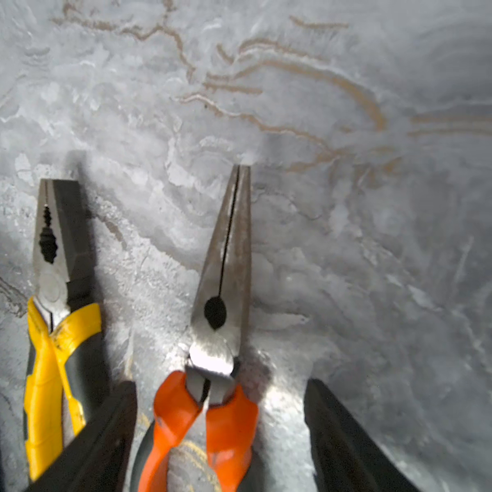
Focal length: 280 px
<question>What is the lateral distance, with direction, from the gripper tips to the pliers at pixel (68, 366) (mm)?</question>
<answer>67 left</answer>
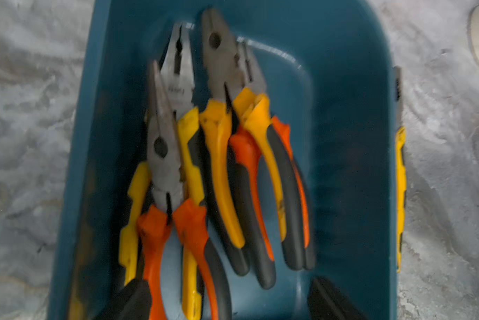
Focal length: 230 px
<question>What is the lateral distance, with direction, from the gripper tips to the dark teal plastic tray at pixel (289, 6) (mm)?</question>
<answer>39 right</answer>
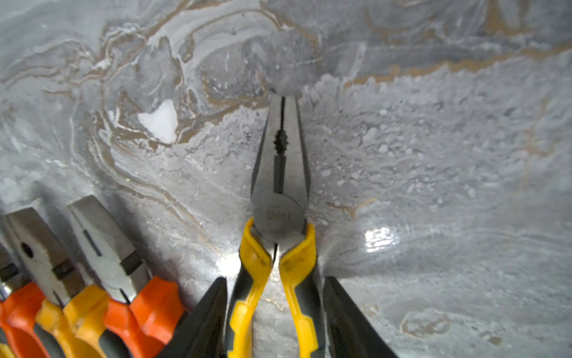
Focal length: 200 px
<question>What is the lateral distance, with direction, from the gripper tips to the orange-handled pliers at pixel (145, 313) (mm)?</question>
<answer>73 left</answer>
